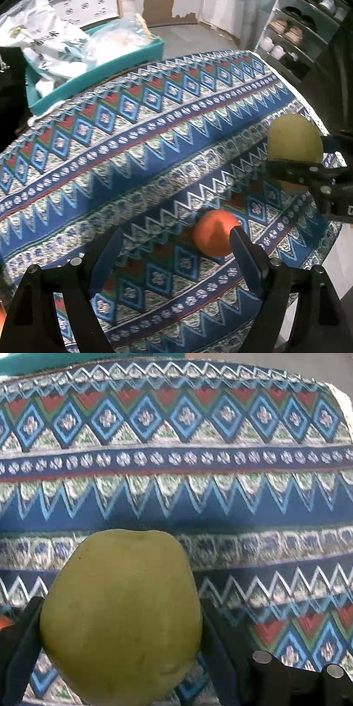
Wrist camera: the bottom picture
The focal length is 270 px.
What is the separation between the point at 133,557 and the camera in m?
0.09

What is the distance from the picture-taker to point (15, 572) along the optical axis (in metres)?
0.18

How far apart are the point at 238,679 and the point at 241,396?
0.23m

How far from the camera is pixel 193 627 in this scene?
0.291ft

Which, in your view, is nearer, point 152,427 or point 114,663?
point 114,663

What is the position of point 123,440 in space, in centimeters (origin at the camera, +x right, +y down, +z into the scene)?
(-4.3, -7.7, 22.1)

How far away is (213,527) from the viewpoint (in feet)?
0.68

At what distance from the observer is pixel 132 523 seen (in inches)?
8.01

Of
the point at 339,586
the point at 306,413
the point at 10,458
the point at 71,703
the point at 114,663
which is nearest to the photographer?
the point at 114,663

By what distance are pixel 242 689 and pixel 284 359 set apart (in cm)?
115.7

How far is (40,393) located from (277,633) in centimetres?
29.1

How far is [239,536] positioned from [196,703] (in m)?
0.12

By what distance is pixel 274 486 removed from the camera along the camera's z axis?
0.711ft

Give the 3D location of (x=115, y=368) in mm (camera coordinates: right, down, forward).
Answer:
(-52, -156, 225)

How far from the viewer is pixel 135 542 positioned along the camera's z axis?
9.4 centimetres

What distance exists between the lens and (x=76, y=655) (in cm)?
7.8

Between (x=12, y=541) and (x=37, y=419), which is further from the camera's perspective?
(x=37, y=419)

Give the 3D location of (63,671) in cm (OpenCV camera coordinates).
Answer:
(-3.9, 5.2, 8.3)

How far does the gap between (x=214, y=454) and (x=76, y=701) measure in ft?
0.72

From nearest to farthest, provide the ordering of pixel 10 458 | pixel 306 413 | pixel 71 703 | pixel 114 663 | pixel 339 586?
pixel 114 663 < pixel 71 703 < pixel 339 586 < pixel 10 458 < pixel 306 413

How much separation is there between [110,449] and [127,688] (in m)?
0.19

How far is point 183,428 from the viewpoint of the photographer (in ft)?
0.74

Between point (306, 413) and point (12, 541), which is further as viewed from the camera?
point (306, 413)
